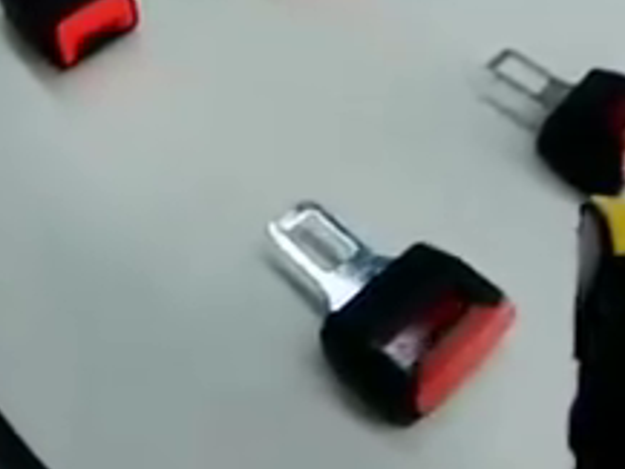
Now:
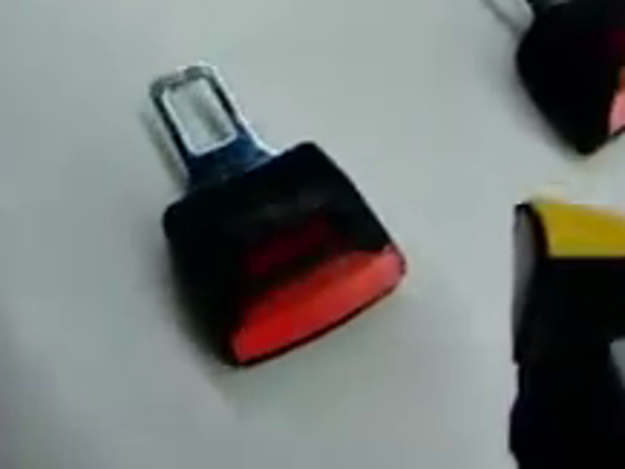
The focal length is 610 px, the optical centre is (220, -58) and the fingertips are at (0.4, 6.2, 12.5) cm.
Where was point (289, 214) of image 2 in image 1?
[422, 299]
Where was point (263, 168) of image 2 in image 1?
[388, 269]
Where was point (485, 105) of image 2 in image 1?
[522, 188]
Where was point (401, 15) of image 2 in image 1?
[439, 133]
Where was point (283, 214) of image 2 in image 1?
[417, 300]
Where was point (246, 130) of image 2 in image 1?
[363, 244]
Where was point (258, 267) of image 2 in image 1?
[407, 347]
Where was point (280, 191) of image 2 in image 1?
[410, 283]
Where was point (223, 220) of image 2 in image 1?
[369, 316]
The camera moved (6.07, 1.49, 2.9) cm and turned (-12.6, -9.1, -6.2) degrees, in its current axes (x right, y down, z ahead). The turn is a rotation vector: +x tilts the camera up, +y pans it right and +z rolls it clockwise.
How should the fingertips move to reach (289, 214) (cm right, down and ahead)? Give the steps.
Same point in image 1: (422, 299)
Lens distortion: too large to triangulate
Estimated depth ~ 13.3 cm
Right of the camera ~ 1.6 cm
Down from the camera ~ 6.4 cm
From the fingertips = (right, down, depth) - fingertips = (1.6, 6.4, 13.3) - (0.4, 6.2, 12.5) = (1.2, 0.2, 0.8) cm
Between the fingers? maybe
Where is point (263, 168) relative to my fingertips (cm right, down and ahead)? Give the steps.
Same point in image 1: (388, 269)
Lens distortion: too large to triangulate
Estimated depth ~ 14.5 cm
Right of the camera ~ 1.1 cm
Down from the camera ~ 5.7 cm
From the fingertips = (right, down, depth) - fingertips = (1.1, 5.7, 14.5) - (0.4, 6.2, 12.5) = (0.7, -0.5, 2.0) cm
Between the fingers? no
